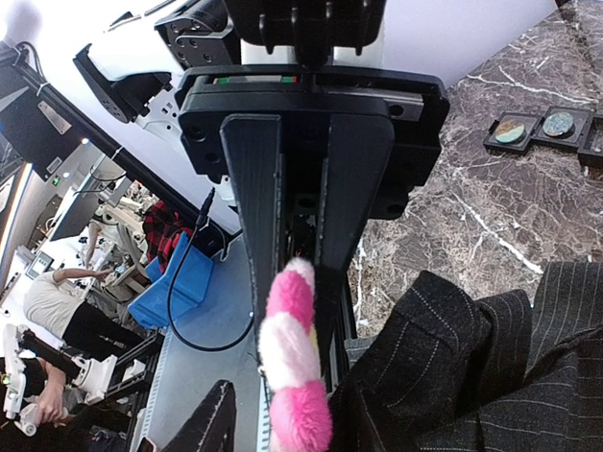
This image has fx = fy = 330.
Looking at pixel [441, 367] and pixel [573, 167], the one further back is pixel [573, 167].
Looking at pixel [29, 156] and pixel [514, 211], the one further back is pixel [29, 156].
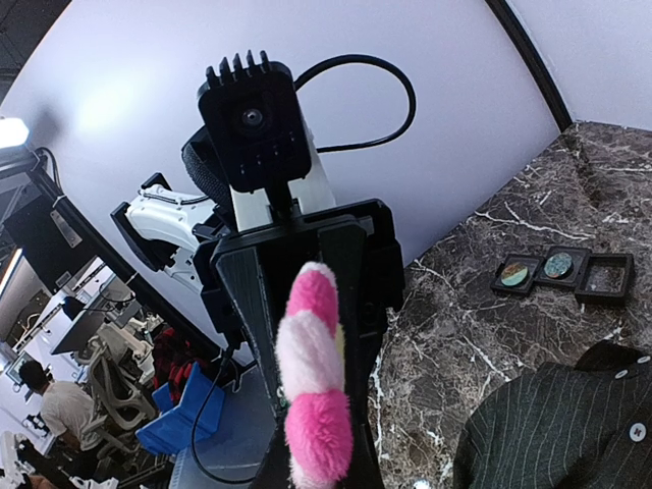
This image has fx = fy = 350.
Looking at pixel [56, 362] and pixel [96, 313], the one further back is pixel [56, 362].
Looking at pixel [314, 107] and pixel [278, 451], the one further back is pixel [314, 107].
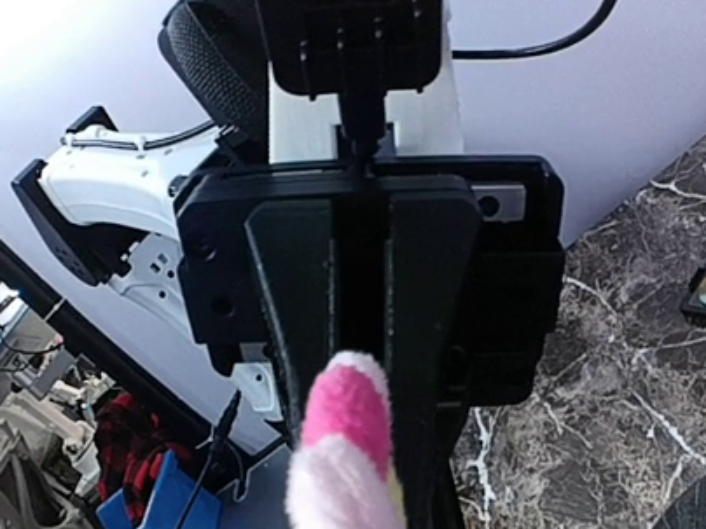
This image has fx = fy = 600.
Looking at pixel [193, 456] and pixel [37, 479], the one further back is pixel [37, 479].
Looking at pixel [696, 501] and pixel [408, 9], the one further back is pixel [696, 501].
